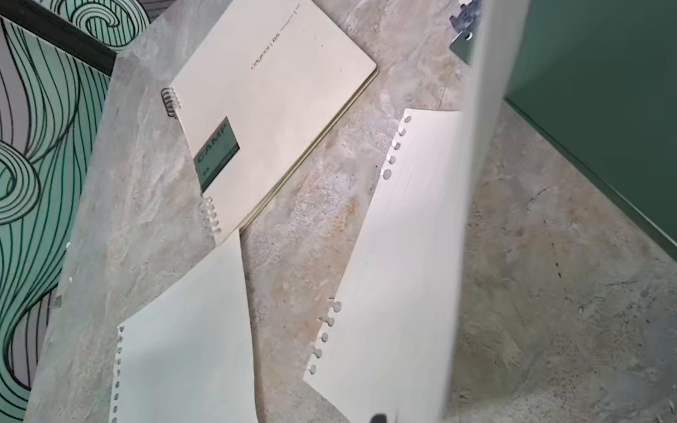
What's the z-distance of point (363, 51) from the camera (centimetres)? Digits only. 32.1
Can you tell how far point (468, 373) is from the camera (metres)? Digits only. 0.195
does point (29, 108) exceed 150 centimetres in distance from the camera no
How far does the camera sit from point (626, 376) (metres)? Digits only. 0.154
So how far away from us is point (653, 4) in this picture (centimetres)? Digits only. 19.0
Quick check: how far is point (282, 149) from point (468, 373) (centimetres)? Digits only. 22.3
